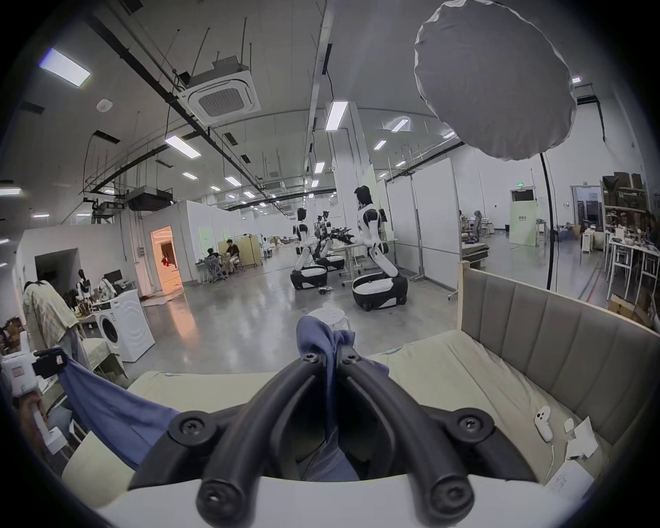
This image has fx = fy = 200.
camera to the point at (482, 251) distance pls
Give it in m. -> 3.11 metres
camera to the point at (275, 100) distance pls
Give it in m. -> 4.24 metres
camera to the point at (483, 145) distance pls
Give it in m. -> 0.63 metres
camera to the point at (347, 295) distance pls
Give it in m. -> 3.11 metres
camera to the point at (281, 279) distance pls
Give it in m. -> 5.03 metres
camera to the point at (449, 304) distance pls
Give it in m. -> 2.14 metres
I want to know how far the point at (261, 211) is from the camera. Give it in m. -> 7.40 metres
